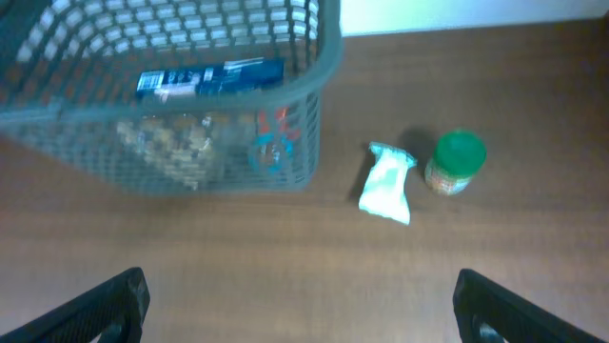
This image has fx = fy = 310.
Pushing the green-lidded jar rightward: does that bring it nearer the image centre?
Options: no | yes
no
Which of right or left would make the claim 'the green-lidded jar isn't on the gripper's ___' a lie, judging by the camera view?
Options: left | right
right
